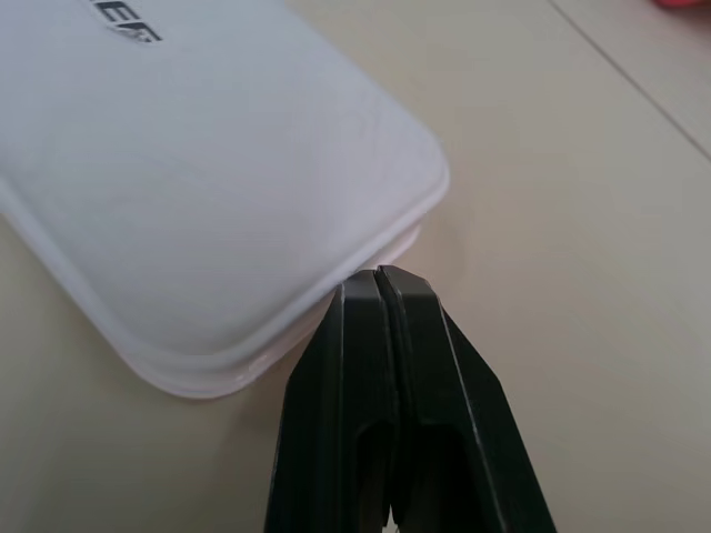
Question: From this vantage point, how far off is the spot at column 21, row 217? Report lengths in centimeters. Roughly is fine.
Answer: 9

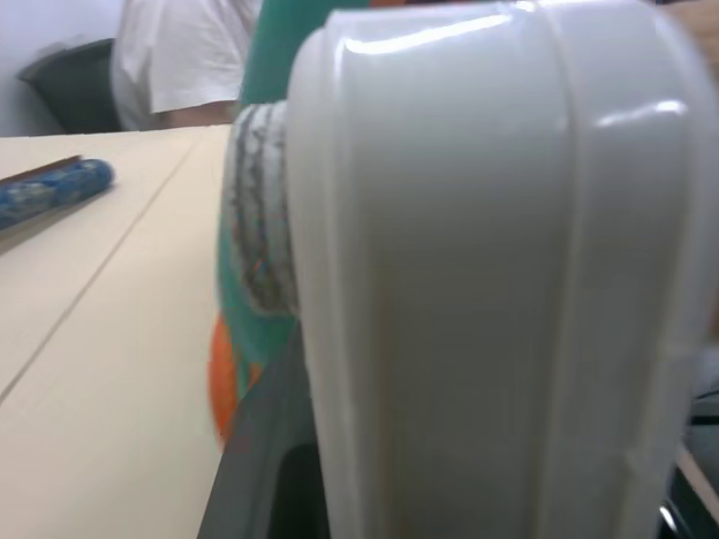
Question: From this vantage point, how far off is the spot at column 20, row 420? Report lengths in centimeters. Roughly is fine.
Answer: 27

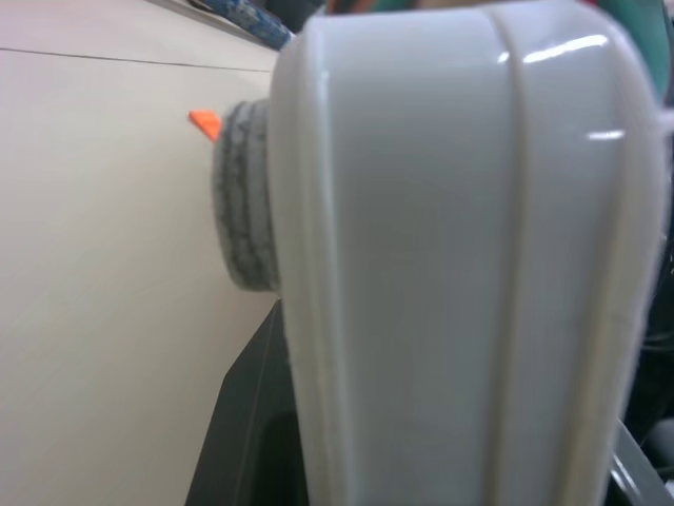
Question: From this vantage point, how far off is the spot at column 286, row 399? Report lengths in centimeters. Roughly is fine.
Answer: 6

